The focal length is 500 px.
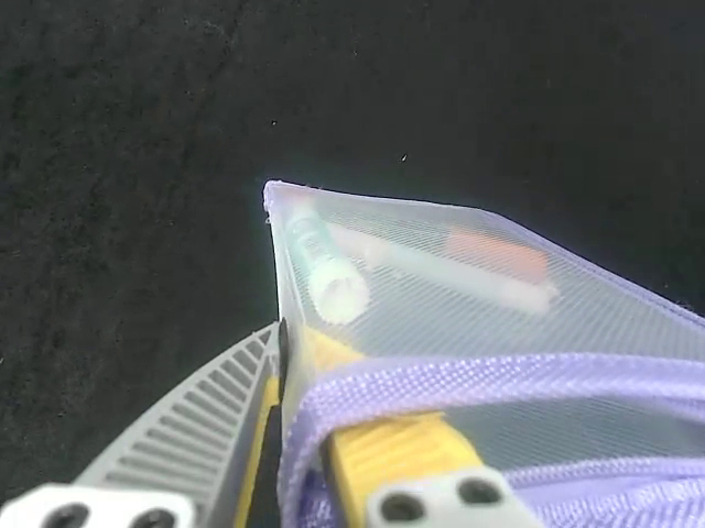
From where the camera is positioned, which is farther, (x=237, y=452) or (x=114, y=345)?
(x=114, y=345)

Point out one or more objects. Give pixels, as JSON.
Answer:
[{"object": "green band", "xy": [321, 259]}]

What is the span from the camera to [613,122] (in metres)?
0.330

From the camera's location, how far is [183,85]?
298 millimetres

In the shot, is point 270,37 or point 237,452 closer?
point 237,452

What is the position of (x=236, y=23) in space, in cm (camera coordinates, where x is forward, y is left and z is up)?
(30.4, 7.0, 14.6)

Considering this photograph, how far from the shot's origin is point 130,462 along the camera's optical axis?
0.087 meters

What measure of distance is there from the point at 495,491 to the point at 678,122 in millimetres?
349

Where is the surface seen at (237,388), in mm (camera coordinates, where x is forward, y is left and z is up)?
(112, 26, -28)

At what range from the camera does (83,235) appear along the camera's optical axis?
0.283 metres

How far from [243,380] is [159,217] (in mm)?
203

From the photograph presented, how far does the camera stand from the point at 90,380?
28.0 cm

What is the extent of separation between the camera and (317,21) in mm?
309

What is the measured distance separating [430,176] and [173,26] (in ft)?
0.587

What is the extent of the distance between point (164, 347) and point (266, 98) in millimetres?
159

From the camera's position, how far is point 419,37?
1.034 ft

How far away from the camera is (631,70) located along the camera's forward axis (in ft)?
1.095
